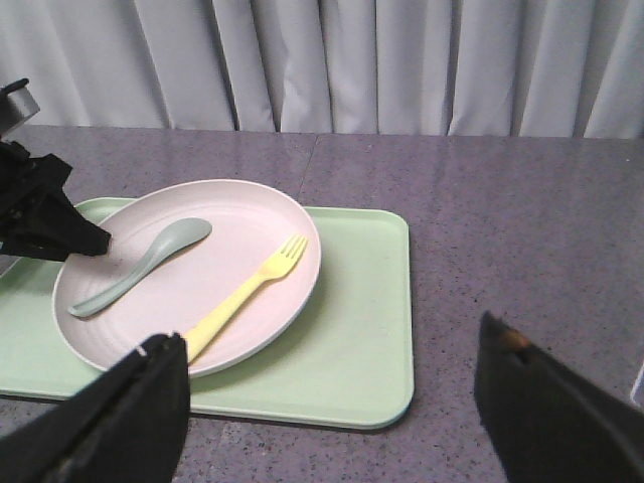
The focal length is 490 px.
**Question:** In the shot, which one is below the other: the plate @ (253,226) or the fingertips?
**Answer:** the fingertips

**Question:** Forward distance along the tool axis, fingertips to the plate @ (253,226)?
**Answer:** 38 centimetres

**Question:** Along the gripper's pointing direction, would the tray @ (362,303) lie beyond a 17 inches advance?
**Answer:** no

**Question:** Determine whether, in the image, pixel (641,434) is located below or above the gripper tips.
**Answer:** below

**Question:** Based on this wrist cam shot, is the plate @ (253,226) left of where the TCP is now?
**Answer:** yes

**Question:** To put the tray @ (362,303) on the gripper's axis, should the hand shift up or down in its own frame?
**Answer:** down

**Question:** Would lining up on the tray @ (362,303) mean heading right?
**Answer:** yes

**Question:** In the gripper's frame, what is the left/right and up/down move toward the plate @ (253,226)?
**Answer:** 7 centimetres to the left, then 10 centimetres down

